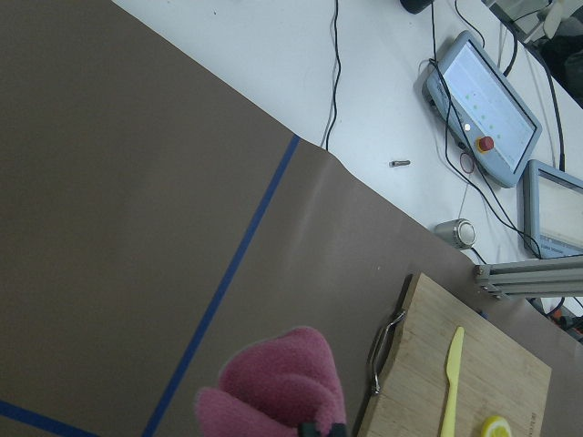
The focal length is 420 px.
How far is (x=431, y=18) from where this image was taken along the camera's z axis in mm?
910

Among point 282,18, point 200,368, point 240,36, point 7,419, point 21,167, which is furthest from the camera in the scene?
point 282,18

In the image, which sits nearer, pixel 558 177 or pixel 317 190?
pixel 317 190

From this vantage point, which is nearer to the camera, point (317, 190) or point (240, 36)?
point (317, 190)

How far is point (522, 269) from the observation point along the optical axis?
0.607m

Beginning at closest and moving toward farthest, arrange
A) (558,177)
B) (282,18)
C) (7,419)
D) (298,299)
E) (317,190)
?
(7,419), (298,299), (317,190), (282,18), (558,177)

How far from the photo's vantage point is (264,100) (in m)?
0.665

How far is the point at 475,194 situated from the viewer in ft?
2.865

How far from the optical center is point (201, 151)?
48.5 centimetres

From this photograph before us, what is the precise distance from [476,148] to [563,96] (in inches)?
18.87

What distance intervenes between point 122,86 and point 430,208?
1.892ft

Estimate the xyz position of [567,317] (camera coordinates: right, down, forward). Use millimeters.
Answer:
(570, 200, 875)

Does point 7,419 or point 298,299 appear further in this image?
point 298,299

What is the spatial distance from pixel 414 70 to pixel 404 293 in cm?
48.8

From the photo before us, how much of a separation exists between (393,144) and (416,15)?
31.6cm

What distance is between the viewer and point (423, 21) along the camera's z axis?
2.937 feet

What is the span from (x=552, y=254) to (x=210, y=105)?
808mm

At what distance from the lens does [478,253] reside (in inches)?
33.27

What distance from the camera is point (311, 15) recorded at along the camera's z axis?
29.49 inches

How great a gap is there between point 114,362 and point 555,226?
0.937 meters

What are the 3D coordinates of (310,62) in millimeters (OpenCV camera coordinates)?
(31, -272, 726)

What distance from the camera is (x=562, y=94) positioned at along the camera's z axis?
1125 mm

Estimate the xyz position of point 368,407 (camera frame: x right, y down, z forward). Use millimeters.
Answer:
(95, 232, 528)
